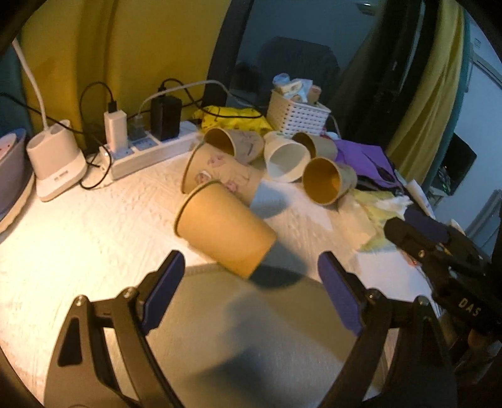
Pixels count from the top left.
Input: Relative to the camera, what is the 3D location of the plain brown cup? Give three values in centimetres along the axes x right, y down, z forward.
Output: -2.1, 2.3, 15.2
